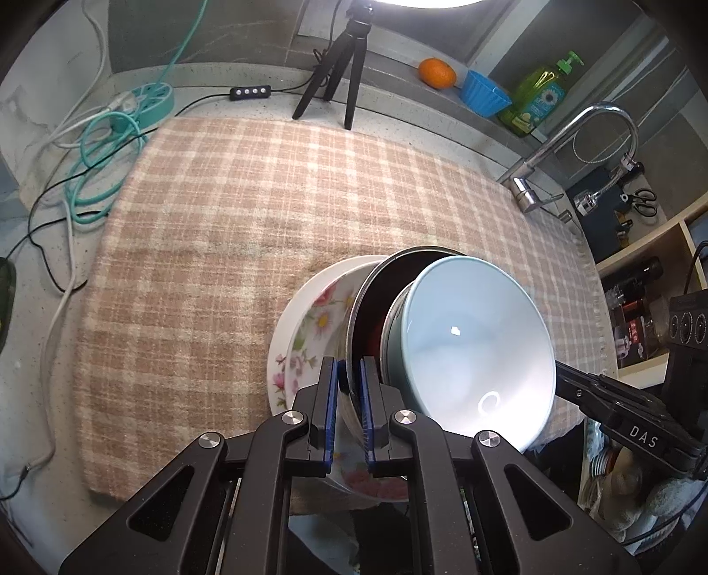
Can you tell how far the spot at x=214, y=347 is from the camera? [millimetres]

191 mm or so.

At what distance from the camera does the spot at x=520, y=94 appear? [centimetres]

About 39.6 cm.

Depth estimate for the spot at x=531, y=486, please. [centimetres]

The depth is 4.5 cm.

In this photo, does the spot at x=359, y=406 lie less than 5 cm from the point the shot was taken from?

No.

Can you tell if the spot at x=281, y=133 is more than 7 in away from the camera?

Yes.

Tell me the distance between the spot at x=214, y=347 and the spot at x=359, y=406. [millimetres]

It comes to 137 mm.

